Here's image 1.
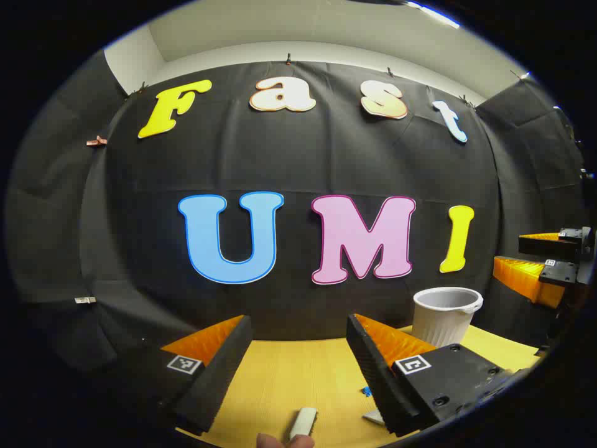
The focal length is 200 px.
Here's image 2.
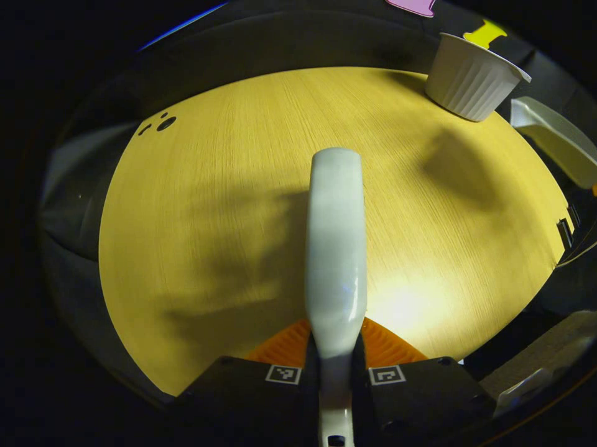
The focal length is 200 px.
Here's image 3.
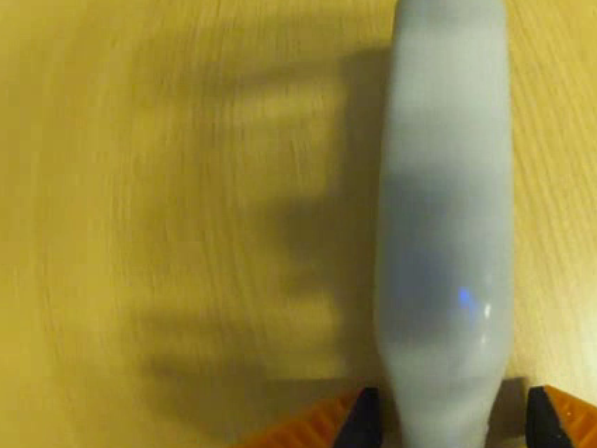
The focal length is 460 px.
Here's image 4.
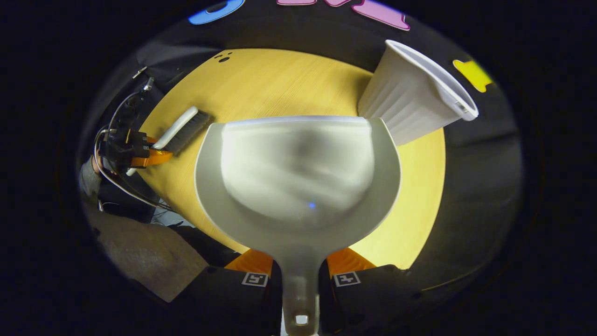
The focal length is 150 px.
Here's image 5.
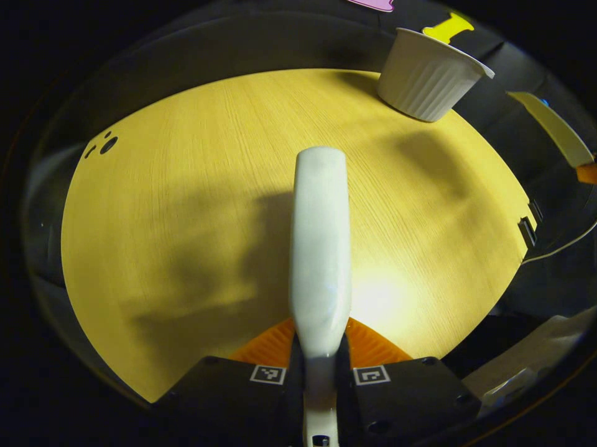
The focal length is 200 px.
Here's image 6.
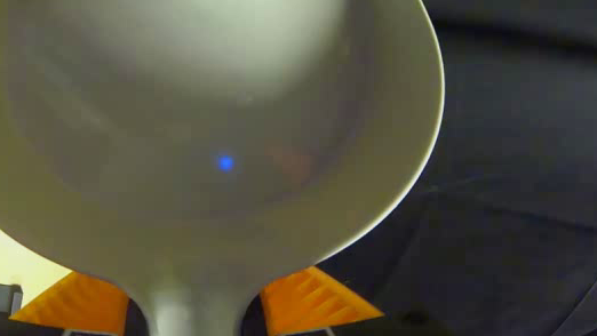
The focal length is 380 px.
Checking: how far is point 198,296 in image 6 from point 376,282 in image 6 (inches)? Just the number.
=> 24.2
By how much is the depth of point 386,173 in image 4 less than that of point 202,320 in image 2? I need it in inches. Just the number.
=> 1.7
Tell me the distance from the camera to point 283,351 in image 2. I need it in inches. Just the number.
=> 3.2
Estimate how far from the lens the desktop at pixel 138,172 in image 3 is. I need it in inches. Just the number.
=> 6.7
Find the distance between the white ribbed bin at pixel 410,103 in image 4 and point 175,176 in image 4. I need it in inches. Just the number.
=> 23.0
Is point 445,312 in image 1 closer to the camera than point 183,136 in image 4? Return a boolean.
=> False
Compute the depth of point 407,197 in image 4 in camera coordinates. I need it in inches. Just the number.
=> 12.8
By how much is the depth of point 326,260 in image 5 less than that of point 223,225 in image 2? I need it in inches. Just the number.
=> 4.4
